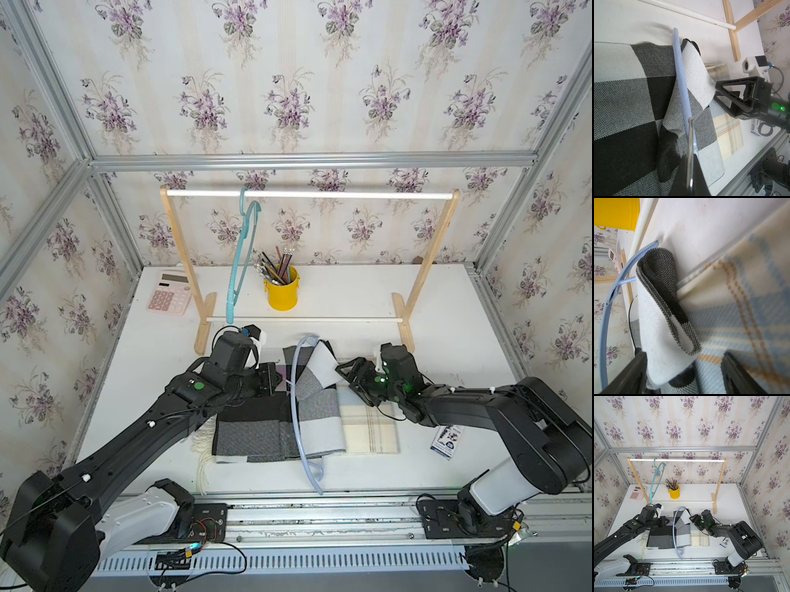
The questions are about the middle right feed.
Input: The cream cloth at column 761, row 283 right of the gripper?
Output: Yes
